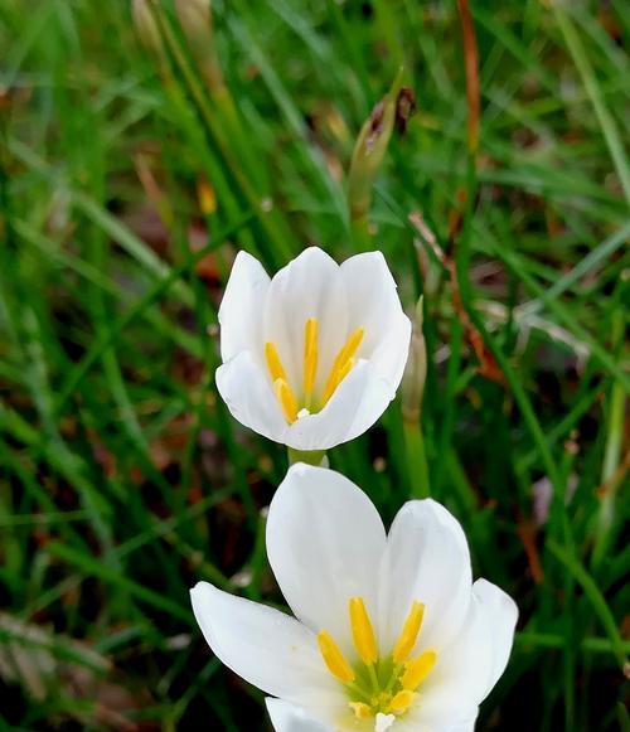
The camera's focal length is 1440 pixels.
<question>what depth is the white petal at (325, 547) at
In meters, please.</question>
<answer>I'd estimate 0.227 m.</answer>
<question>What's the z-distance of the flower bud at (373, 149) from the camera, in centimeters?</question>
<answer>It's about 25.1 cm away.</answer>
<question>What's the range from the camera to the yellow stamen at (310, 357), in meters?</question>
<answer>Maybe 0.244 m.</answer>
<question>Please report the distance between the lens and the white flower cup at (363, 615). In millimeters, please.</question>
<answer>The camera is 228 mm from the white flower cup at (363, 615).</answer>
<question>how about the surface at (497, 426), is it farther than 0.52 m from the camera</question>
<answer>No.</answer>
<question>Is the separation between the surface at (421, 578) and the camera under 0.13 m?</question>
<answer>No.</answer>
